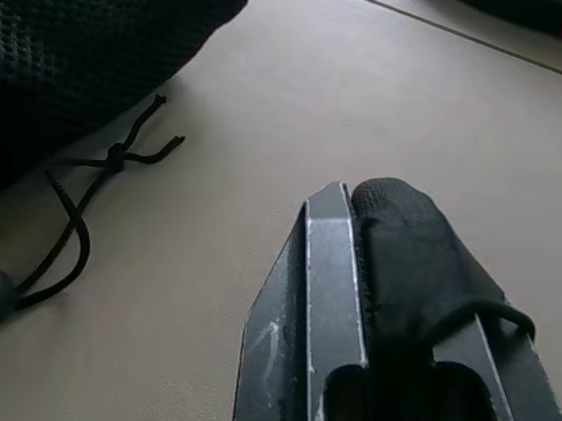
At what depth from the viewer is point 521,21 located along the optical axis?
8.38 inches

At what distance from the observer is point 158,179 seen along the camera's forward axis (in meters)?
0.17

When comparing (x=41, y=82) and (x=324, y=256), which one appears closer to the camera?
(x=324, y=256)

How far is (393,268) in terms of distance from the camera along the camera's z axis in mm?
66

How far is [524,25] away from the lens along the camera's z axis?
0.22 m

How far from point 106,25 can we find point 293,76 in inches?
2.79

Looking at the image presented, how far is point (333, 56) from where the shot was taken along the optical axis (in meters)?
0.21

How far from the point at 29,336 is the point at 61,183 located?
5.2 centimetres

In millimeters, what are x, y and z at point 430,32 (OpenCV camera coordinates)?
(63, -76, 217)

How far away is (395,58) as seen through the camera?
206mm

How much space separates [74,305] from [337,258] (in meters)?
0.10

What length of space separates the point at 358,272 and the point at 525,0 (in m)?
0.19

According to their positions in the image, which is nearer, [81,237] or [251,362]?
[251,362]

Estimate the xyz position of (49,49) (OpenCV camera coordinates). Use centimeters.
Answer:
(-6.7, -4.7, 15.2)

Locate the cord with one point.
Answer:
[78, 219]

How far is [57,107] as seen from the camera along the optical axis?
0.505 feet

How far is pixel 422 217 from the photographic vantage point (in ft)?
0.24
